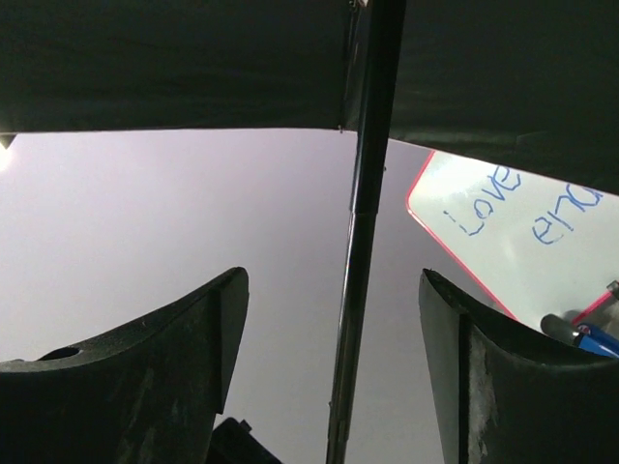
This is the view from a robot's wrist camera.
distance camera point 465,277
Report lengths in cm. About 77 centimeters.
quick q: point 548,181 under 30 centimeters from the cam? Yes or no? No.
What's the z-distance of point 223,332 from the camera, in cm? About 13 centimeters.
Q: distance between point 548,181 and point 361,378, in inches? About 17 inches.
